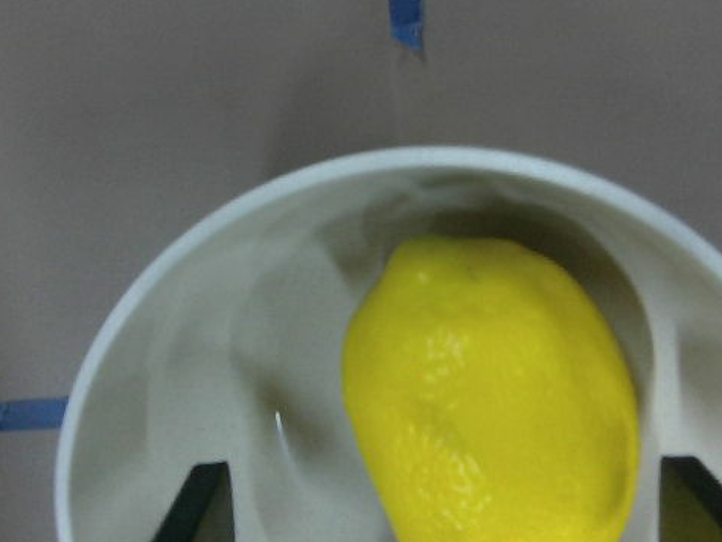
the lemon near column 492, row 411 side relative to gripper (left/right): Right
